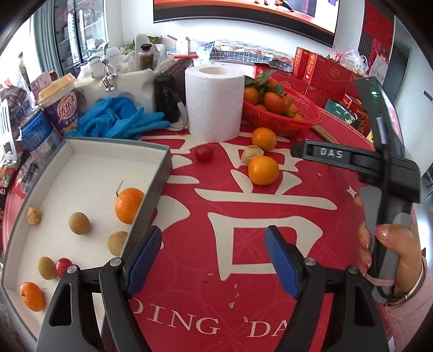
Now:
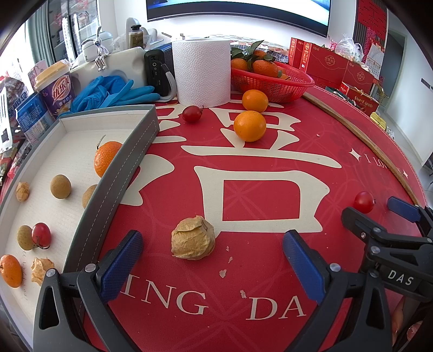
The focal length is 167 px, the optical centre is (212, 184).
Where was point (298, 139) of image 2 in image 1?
[300, 181]
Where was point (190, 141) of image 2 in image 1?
[202, 184]
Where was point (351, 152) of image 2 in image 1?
[348, 189]
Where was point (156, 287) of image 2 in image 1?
[180, 315]
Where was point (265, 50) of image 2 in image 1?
[271, 59]
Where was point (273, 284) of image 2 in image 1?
[268, 312]
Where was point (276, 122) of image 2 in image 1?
[282, 162]
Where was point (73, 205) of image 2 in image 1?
[93, 241]
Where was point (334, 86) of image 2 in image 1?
[337, 98]
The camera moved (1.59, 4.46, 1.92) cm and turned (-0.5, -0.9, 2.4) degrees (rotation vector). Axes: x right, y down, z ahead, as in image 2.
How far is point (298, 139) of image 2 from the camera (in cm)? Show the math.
Match in image 1: (300, 181)
Lens distortion: too large to triangulate
Estimated depth ≈ 18.2 cm
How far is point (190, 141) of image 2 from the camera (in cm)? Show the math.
Match in image 1: (202, 184)
Lens distortion: small
Without the rotation = (202, 184) rotated by (0.5, 0.9, -2.4) degrees = (205, 183)
Disparity in y = 183 - 141 = 42 px
Pixels from centre = 183 - 184 = -1 px
Depth = (focal length × move down - pixels from centre × move ahead) / disparity = (167 × 4.46 - (-1) × 1.92) / 42 = (744.82 - (-1.92)) / 42 = 746.74 / 42 = 17.8 cm
